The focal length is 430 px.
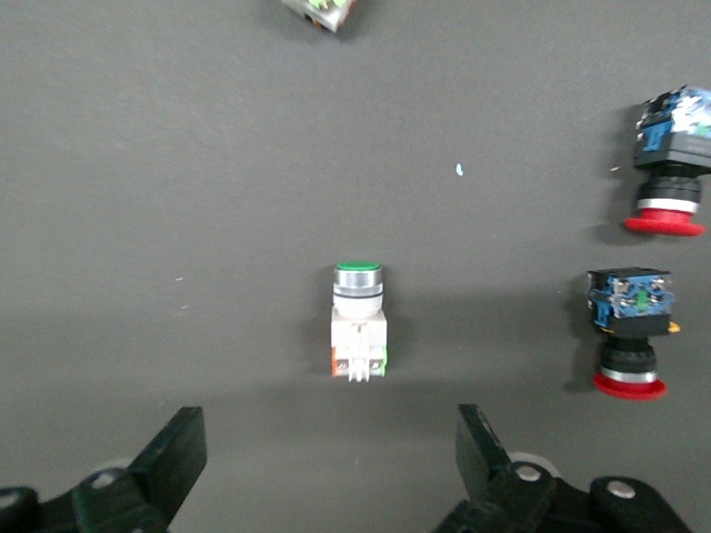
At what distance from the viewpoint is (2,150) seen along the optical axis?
0.238 metres

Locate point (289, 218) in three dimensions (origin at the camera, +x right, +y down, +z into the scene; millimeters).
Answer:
(-41, -31, 253)

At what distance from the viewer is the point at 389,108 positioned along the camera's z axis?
244mm

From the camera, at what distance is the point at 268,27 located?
0.234m

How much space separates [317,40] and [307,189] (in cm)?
8.1

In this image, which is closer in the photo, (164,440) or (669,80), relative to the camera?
(164,440)

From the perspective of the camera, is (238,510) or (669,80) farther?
(238,510)

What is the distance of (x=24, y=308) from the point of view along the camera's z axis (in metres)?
0.254

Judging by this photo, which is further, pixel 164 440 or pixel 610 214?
pixel 610 214

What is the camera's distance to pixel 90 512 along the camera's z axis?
0.301 ft

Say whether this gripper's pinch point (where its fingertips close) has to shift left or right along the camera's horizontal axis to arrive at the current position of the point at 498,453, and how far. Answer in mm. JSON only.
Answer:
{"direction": "right", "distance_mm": 48}

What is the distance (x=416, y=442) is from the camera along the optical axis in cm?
28.3

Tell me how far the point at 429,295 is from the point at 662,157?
5.84 inches

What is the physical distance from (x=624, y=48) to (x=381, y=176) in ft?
0.515

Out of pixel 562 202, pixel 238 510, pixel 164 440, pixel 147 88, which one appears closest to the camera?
pixel 164 440

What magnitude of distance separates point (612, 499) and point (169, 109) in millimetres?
258

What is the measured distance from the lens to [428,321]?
10.56 inches

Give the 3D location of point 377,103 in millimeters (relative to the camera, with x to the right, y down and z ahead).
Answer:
(10, -95, 243)

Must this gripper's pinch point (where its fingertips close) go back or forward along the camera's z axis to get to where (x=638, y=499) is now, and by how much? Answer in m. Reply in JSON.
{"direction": "back", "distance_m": 0.072}

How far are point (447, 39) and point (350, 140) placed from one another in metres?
0.077

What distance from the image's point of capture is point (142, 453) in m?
0.118

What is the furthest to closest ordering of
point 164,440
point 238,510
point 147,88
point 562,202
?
point 238,510 → point 562,202 → point 147,88 → point 164,440

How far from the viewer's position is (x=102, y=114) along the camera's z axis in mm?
237

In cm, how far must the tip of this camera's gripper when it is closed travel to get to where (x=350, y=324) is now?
7.4

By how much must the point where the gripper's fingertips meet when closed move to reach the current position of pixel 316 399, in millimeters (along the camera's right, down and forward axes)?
(-17, 19, 110)

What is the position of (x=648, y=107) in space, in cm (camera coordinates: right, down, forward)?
(16.7, -9.5, 24.7)

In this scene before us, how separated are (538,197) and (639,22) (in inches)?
4.35
